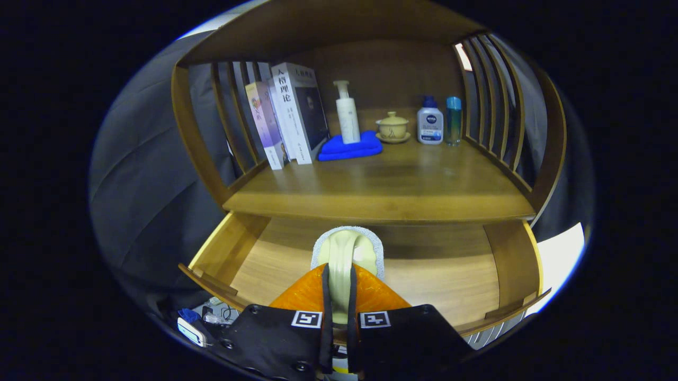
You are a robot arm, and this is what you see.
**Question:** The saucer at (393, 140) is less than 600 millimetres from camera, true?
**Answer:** Yep.

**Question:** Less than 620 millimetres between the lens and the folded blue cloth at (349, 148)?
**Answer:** Yep.

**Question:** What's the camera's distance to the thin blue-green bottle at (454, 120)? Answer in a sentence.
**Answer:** That's 293 millimetres.

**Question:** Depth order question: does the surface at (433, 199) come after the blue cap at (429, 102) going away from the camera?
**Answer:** Nope.

